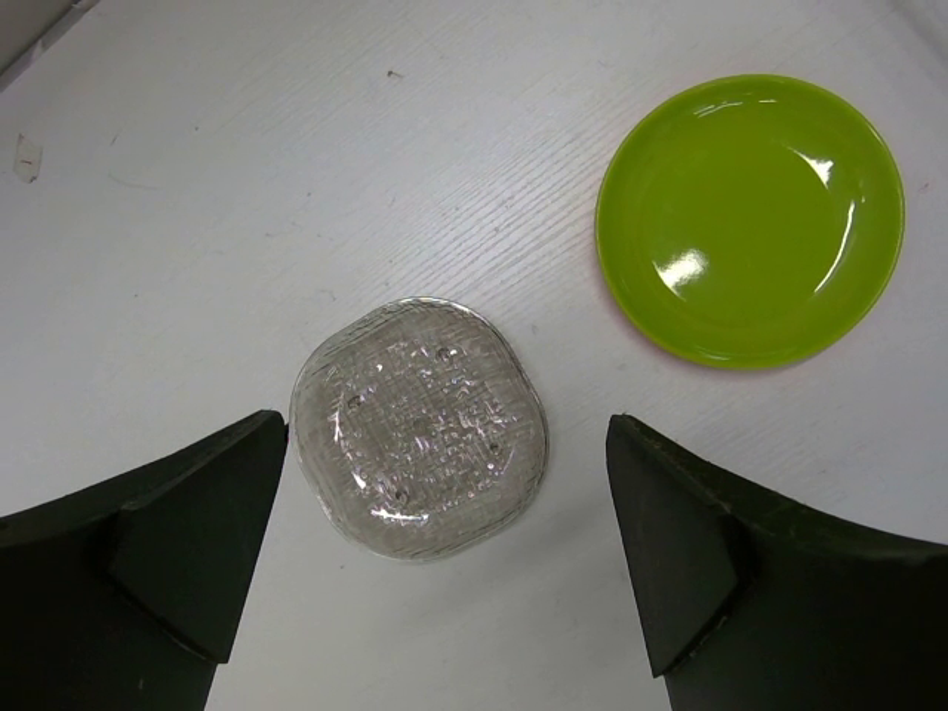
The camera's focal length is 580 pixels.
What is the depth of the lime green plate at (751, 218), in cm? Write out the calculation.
True span ≈ 15.2 cm
Opposite edges: (597, 222), (902, 222)
Span in the image = 902 - 597 = 305 px
Depth = focal length × true span / span in the image = 580 × 15.2 / 305 = 28.9 cm
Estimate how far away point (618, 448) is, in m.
0.138
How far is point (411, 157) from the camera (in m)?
0.347
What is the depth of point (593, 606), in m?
0.338
